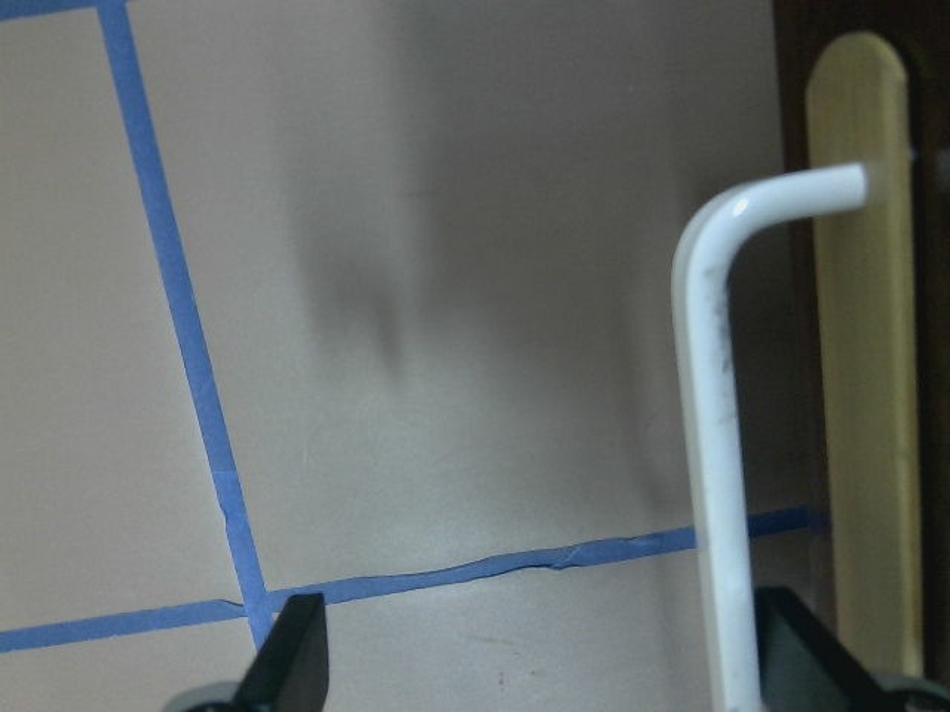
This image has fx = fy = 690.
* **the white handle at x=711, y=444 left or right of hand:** Right.
